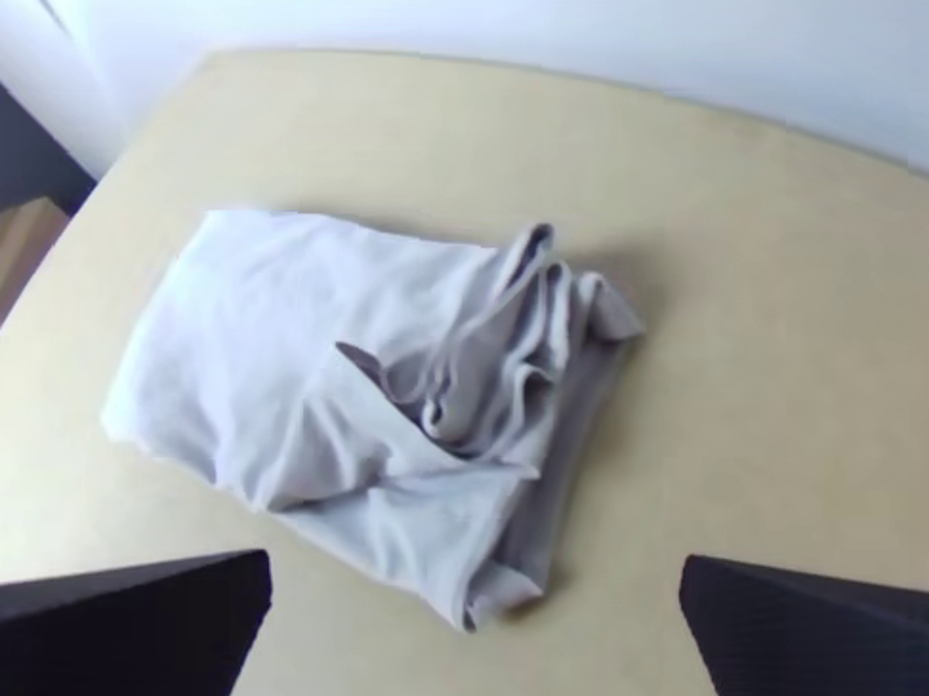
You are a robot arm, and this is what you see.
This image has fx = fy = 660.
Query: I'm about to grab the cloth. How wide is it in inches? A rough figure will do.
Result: I'd say 7 inches.
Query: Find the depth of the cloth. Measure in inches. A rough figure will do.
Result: Roughly 13 inches from the viewpoint.
